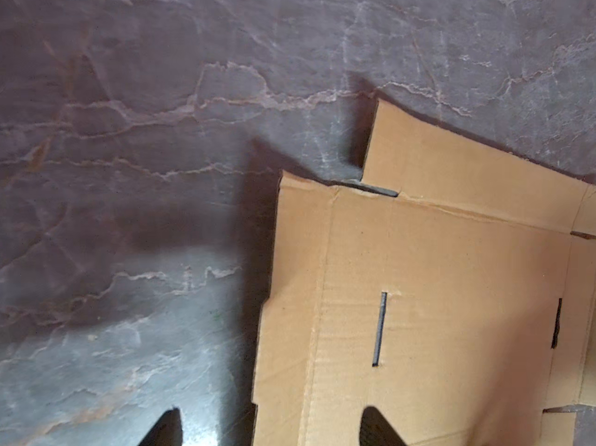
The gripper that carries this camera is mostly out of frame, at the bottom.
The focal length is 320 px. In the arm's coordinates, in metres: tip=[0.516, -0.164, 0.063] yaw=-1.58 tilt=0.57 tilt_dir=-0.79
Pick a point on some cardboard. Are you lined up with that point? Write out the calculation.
Cardboard: pixel (473, 250)
Where the gripper would land: (220, 363)
Error right in the picture ≈ 0.170 m
Error up in the picture ≈ 0.041 m
Picture right, in the arm's axes = (cos(yaw), sin(yaw)) = (cos(-1.58), sin(-1.58)) = (-0.009, -1.000)
Picture up, in the arm's axes = (-sin(yaw), cos(yaw)) = (1.000, -0.009)
Move = error right × picture right + error up × picture up = 0.170 × (-0.009, -1.000) + 0.041 × (1.000, -0.009) = (0.039, -0.170) m
New position = tip + move = (0.516, -0.164) + (0.039, -0.170) = (0.555, -0.334) m
Distance to move = √(0.039² + (-0.170)²) = 0.174 m
Lined up (within 0.02 m)? 0.174 ≥ 0.02, so no
